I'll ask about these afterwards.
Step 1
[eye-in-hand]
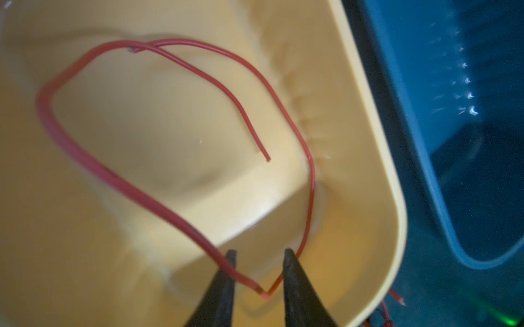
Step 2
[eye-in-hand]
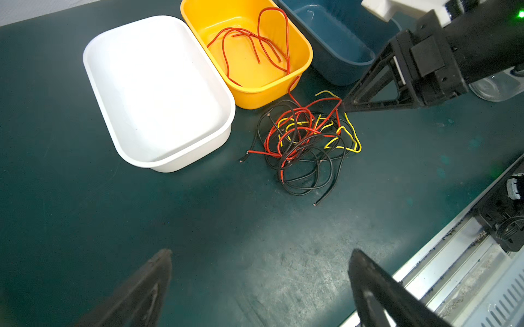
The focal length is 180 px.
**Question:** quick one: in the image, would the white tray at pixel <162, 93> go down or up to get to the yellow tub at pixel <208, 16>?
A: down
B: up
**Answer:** B: up

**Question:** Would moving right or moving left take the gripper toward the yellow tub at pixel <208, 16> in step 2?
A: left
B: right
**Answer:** A: left

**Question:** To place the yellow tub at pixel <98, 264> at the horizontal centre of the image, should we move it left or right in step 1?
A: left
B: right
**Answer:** B: right

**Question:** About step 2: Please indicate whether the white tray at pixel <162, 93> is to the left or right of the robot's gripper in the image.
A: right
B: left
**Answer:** B: left

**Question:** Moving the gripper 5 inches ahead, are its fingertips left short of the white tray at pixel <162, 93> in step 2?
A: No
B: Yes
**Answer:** B: Yes

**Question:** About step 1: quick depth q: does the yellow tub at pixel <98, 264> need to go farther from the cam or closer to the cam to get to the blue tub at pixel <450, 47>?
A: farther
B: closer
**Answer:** A: farther

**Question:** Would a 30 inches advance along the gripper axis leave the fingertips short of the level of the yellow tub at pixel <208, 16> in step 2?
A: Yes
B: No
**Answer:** B: No

